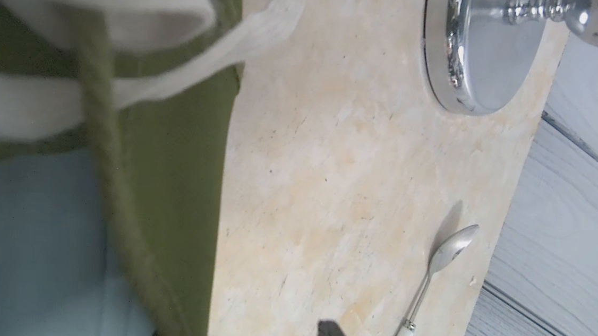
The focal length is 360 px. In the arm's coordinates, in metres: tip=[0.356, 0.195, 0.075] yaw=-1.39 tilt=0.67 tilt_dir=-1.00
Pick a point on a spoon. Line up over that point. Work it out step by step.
Spoon: pixel (430, 280)
Going straight down, the gripper lands at: (163, 227)
Error right in the picture ≈ 0.243 m
Error up in the picture ≈ -0.124 m
Picture right, in the arm's axes = (cos(yaw), sin(yaw)) = (cos(-1.39), sin(-1.39)) = (0.180, -0.984)
Picture up, in the arm's axes = (-sin(yaw), cos(yaw)) = (0.984, 0.180)
Move = error right * picture right + error up * picture up = 0.243 * (0.180, -0.984) + (-0.124) * (0.984, 0.180) = (-0.078, -0.261) m
Goal = tip + move = (0.356, 0.195) + (-0.078, -0.261) = (0.278, -0.066) m
Length of the move = sqrt((-0.078)^2 + (-0.261)^2) = 0.272 m
Lined up already (within 0.02 m)? 0.272 >= 0.02, so no
